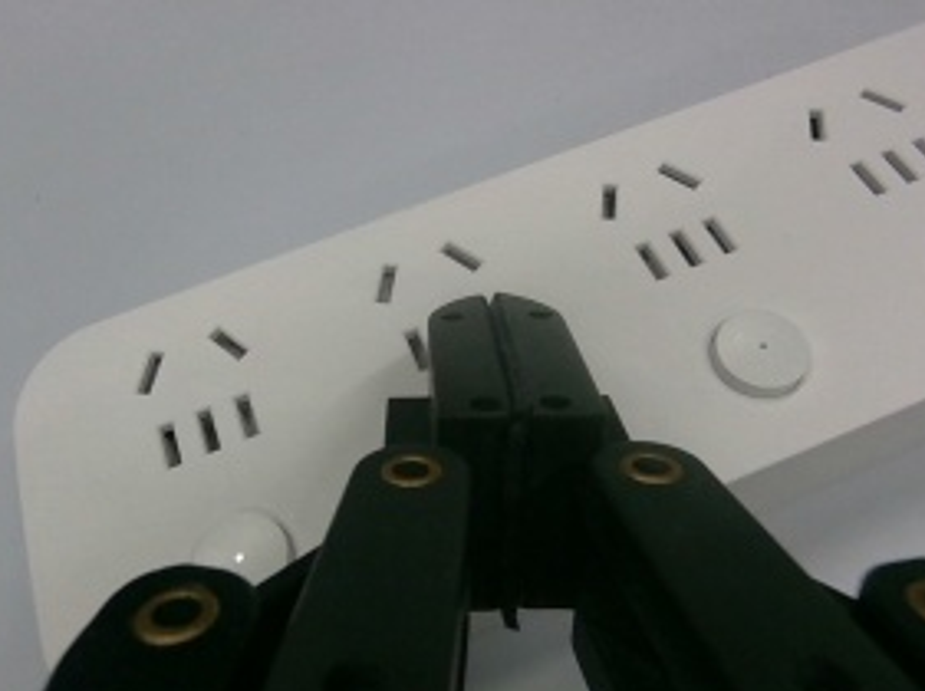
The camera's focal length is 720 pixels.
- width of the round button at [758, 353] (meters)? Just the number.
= 0.014
